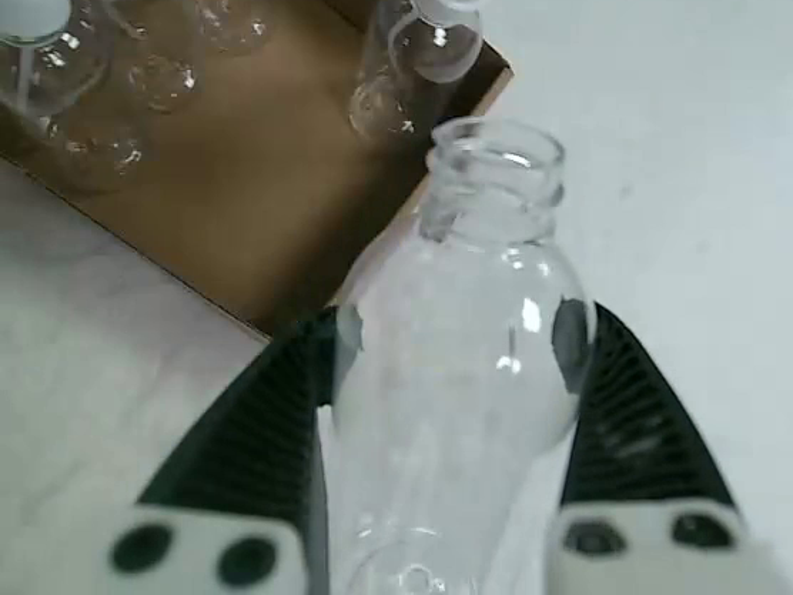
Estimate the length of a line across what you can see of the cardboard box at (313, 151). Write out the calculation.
True span ~ 11.3 cm
Edge pixels: (207, 65), (392, 216)
Span in the image = sqrt((392 - 207)**2 + (216 - 65)**2) = 239 px
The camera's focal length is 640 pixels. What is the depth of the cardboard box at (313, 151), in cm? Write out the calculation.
Distance = focal length * true span / span in the image = 640 * 11.3 / 239 = 30.3 cm
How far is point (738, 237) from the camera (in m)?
0.368
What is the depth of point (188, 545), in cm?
7.1
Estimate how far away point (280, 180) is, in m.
0.306
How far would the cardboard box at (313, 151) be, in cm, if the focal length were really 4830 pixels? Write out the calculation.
Distance = focal length * true span / span in the image = 4830 * 11.3 / 239 = 228.4 cm
